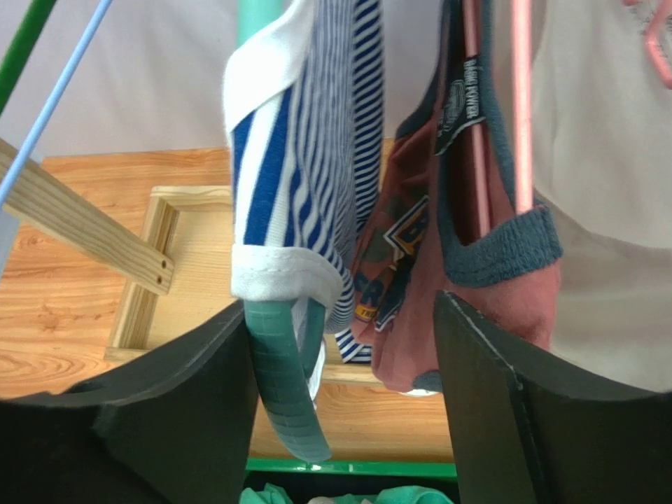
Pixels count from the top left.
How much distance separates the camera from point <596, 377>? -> 7.8 centimeters
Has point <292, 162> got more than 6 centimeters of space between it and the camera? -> Yes
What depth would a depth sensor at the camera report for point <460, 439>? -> 10.9 centimeters
